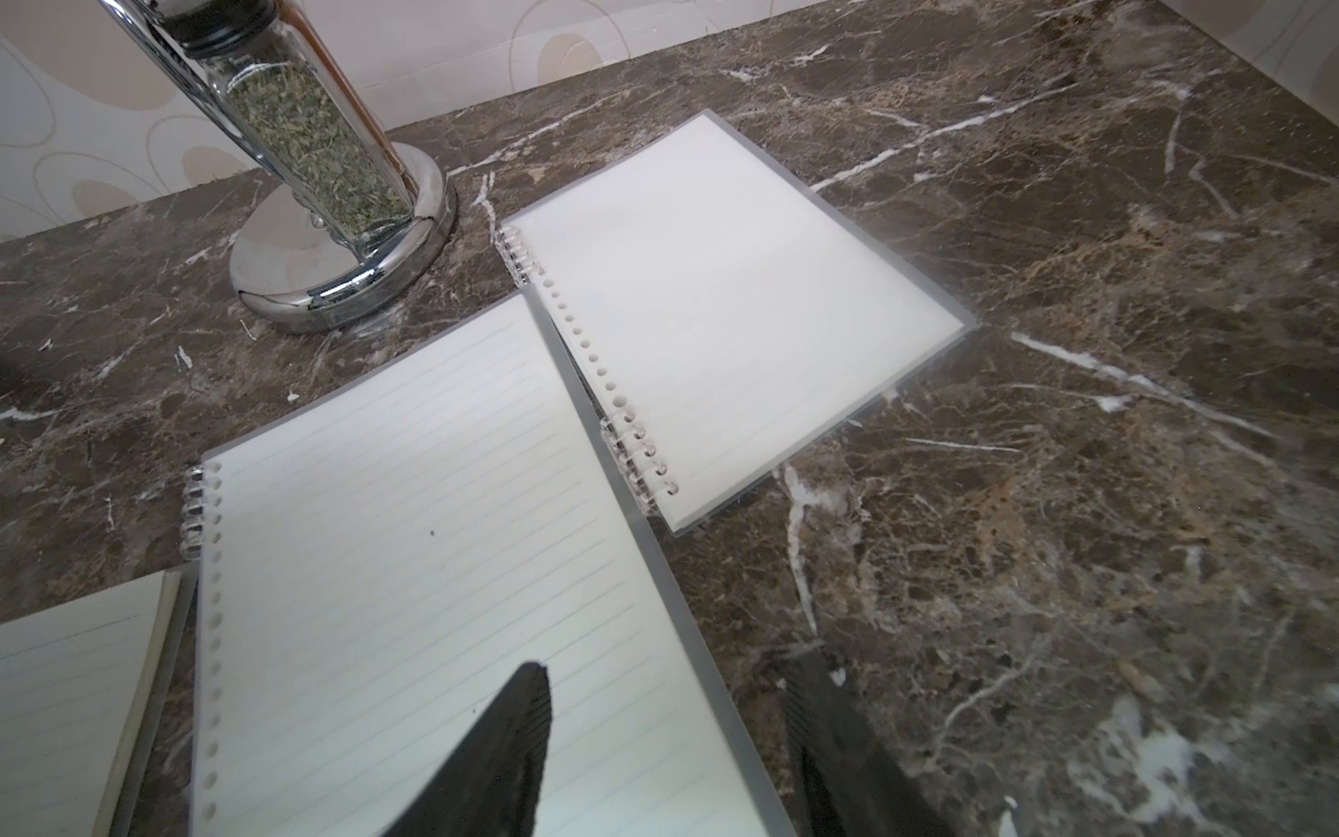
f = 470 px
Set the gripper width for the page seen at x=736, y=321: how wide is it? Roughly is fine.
15 centimeters
